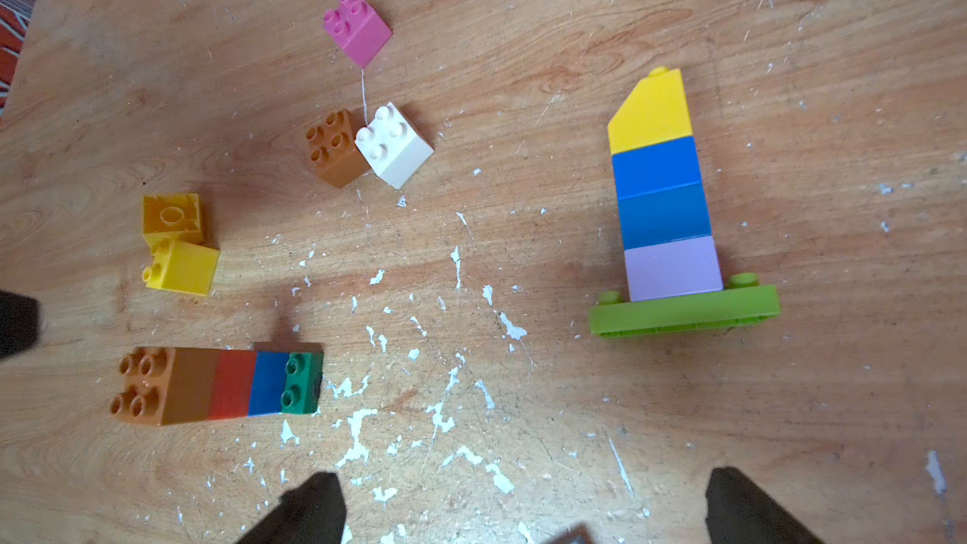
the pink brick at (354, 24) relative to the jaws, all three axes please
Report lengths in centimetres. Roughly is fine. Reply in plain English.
Travel 11 cm left, 11 cm up and 23 cm forward.
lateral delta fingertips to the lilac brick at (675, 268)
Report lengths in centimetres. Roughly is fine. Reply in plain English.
6 cm right or so.
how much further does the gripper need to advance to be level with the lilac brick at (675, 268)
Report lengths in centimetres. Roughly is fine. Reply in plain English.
Close to 7 cm.
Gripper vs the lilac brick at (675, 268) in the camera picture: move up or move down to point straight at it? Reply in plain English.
Up, in its own frame.
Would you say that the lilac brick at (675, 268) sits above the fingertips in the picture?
Yes.
